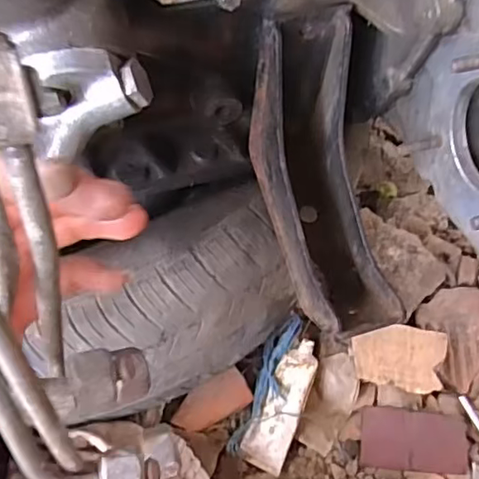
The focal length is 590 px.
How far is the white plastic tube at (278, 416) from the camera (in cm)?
56.0
